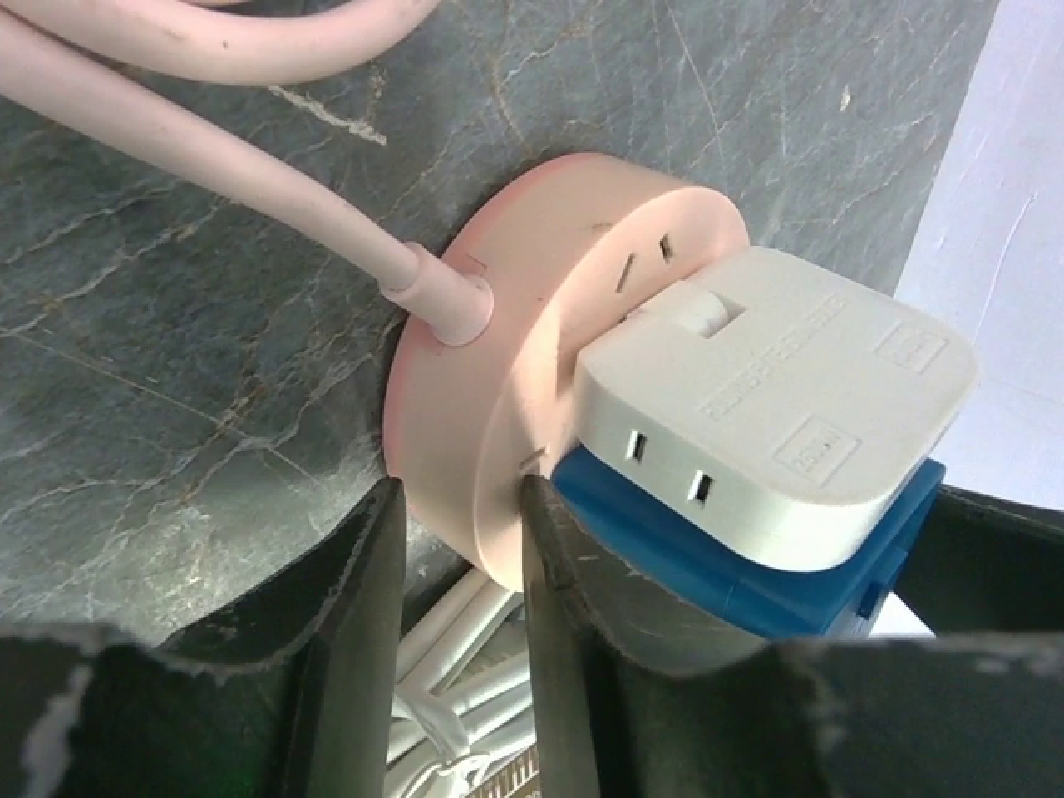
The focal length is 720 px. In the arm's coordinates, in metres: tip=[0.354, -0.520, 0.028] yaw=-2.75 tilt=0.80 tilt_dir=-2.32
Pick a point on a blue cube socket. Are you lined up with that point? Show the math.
Blue cube socket: at (772, 602)
Going straight down, the gripper lands at: (459, 491)
Error right in the picture: about 0.020 m
Error up in the picture: about -0.001 m
Picture right, in the arm's axes = (cos(yaw), sin(yaw)) = (cos(-2.75), sin(-2.75)) = (-0.924, -0.382)
Picture up, in the arm's axes = (-sin(yaw), cos(yaw)) = (0.382, -0.924)
Move = error right * picture right + error up * picture up = 0.020 * (-0.924, -0.382) + (-0.001) * (0.382, -0.924) = (-0.019, -0.007) m
New position = tip + move = (0.354, -0.520) + (-0.019, -0.007) = (0.335, -0.527) m
Length of the move = sqrt((-0.019)^2 + (-0.007)^2) = 0.02025 m
Lined up (within 0.02 m)? 0.02025 >= 0.02, so no
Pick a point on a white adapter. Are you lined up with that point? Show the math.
White adapter: at (772, 389)
Going straight down, the gripper lands at: (459, 491)
Error right in the picture: about 0.036 m
Error up in the picture: about 0.029 m
Picture right, in the arm's axes = (cos(yaw), sin(yaw)) = (cos(-2.75), sin(-2.75)) = (-0.924, -0.382)
Picture up, in the arm's axes = (-sin(yaw), cos(yaw)) = (0.382, -0.924)
Move = error right * picture right + error up * picture up = 0.036 * (-0.924, -0.382) + 0.029 * (0.382, -0.924) = (-0.022, -0.041) m
New position = tip + move = (0.354, -0.520) + (-0.022, -0.041) = (0.332, -0.561) m
Length of the move = sqrt((-0.022)^2 + (-0.041)^2) = 0.047 m
Lined up (within 0.02 m)? 0.047 >= 0.02, so no
